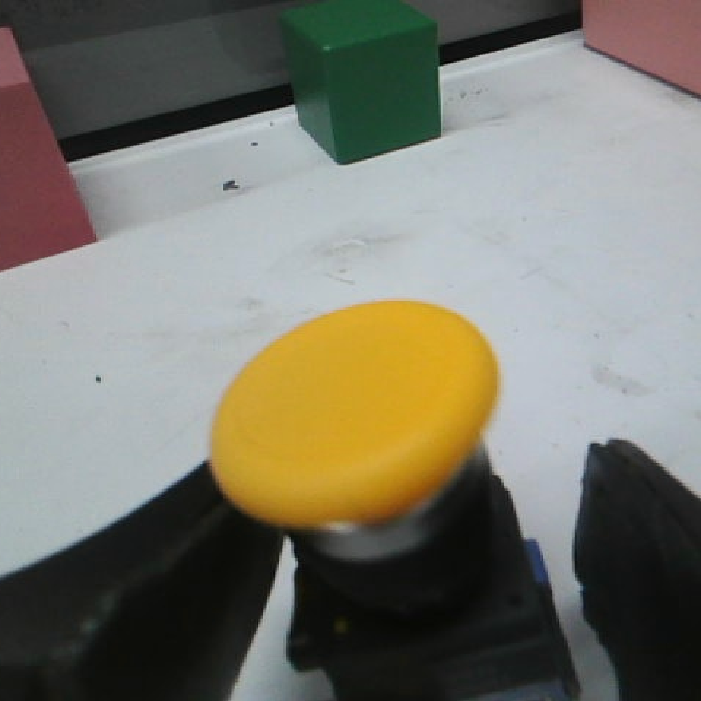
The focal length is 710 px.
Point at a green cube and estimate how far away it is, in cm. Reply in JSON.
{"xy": [362, 57], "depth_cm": 27.3}
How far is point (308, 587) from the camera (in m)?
0.10
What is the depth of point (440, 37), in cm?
36.9
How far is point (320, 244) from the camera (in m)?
0.25
